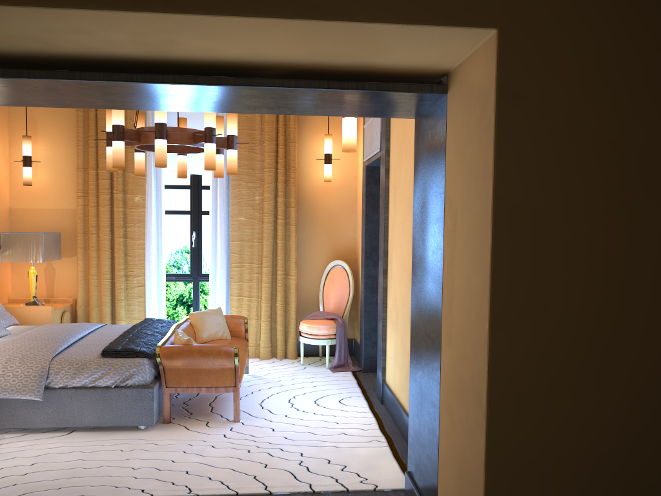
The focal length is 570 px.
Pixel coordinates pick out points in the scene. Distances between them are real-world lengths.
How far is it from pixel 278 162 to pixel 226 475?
380 centimetres

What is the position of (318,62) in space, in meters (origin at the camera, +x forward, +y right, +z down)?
(2.34, -0.05, -0.81)

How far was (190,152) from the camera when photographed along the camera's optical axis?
493 centimetres

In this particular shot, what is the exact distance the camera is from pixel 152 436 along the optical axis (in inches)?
162

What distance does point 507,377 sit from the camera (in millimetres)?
1995

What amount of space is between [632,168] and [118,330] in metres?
4.51

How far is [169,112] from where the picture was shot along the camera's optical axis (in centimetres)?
669

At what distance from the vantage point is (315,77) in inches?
101

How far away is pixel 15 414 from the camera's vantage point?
410cm

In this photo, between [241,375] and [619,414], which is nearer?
[619,414]

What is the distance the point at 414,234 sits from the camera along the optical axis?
3.05 meters

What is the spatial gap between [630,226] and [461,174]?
0.64m

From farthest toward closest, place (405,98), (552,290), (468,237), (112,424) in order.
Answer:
(112,424) → (405,98) → (468,237) → (552,290)

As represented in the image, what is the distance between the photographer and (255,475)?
350 cm

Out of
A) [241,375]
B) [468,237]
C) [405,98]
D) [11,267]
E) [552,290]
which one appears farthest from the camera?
[11,267]

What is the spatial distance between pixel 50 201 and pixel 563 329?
5.98 meters

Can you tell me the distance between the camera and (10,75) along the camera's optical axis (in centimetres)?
230

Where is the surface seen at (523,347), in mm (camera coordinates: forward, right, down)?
(1993, 673, 303)

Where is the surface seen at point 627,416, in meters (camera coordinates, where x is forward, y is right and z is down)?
(2.05, 1.06, 0.56)

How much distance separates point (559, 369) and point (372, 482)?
178 cm

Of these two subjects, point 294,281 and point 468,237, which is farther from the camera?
point 294,281

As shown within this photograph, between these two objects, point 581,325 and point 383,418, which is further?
point 383,418

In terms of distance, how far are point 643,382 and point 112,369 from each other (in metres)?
3.47
